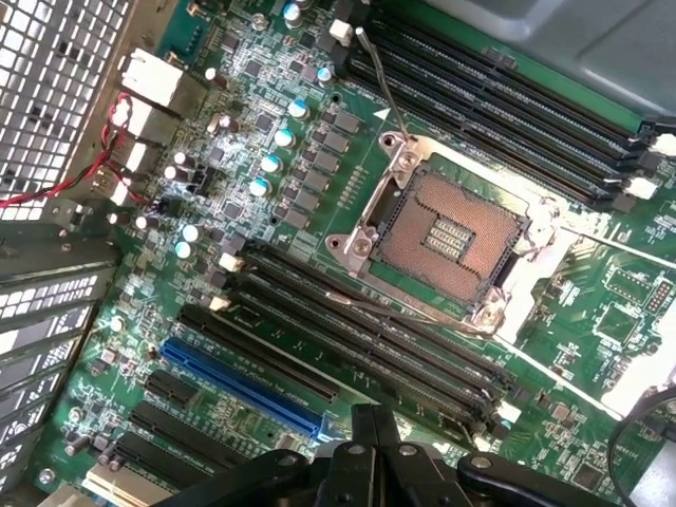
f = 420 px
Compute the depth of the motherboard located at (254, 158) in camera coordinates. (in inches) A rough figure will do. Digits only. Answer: 8
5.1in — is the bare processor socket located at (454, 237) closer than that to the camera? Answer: nope
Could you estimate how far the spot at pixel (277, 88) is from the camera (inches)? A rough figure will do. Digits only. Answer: 8
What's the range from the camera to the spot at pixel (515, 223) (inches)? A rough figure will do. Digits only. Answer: 8
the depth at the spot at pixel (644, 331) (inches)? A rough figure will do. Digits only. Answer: 8
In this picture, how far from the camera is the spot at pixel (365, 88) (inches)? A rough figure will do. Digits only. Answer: 8
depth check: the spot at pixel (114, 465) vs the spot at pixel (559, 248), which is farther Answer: spot at pixel (114, 465)
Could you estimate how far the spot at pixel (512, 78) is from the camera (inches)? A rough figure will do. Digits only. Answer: 8
